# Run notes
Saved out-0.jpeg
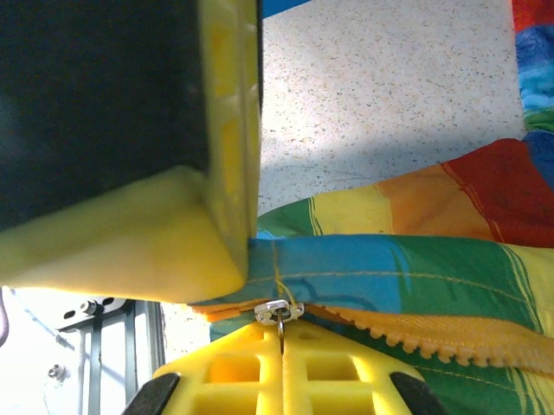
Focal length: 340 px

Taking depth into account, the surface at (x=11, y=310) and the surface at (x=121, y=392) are 0.144 m apart.
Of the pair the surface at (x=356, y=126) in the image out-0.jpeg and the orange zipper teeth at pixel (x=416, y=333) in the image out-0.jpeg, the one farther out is the surface at (x=356, y=126) in the image out-0.jpeg.
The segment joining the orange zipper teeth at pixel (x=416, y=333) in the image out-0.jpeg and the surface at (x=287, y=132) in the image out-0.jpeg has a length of 0.282 m.
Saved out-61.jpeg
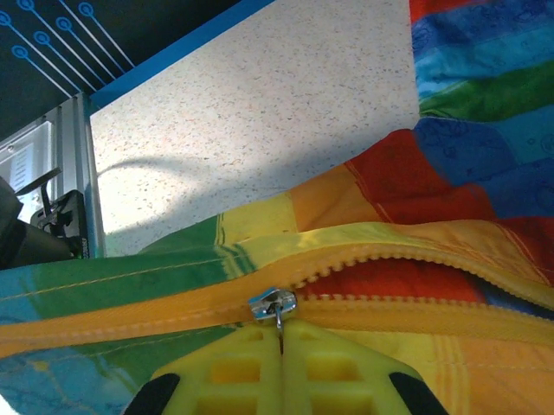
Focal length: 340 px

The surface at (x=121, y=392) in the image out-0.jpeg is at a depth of 0.245 m.
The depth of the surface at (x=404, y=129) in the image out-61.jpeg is 0.283 m.
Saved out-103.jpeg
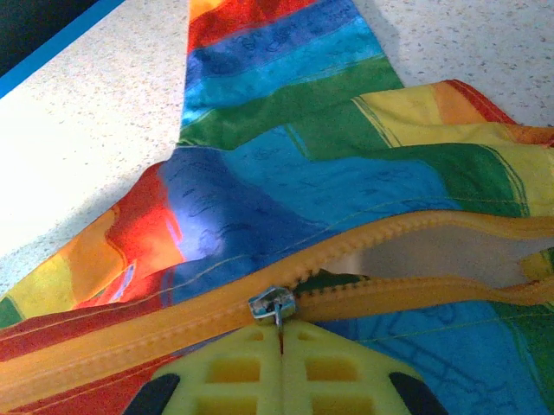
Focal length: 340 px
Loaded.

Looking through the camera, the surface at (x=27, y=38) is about 0.492 m away.
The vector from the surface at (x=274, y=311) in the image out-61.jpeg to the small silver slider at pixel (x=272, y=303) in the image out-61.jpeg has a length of 0.002 m.
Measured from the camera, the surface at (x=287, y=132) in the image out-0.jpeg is 0.337 m away.
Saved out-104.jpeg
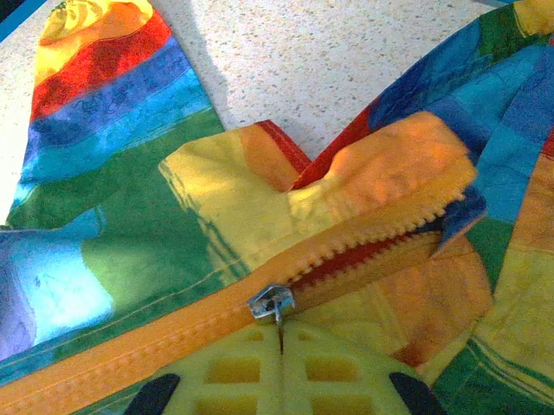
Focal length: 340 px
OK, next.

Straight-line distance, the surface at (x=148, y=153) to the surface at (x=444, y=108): 0.224 m.
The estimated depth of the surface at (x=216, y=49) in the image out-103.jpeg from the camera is 0.350 m.
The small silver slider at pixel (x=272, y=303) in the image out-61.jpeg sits 0.087 m from the camera.
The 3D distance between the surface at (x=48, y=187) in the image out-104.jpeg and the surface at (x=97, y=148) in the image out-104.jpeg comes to 0.053 m.
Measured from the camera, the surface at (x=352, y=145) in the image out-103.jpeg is 0.245 m away.
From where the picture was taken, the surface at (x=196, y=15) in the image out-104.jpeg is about 0.346 m away.
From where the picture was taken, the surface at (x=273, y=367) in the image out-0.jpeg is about 0.065 m away.
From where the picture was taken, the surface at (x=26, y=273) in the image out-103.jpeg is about 0.318 m away.
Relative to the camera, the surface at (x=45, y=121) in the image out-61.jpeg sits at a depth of 0.521 m.
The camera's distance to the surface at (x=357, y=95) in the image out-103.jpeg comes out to 0.283 m.
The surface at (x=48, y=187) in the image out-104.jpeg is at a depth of 0.280 m.
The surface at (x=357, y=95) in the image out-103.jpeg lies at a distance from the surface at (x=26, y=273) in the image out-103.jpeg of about 0.346 m.
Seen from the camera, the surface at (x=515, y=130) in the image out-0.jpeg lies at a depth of 0.281 m.
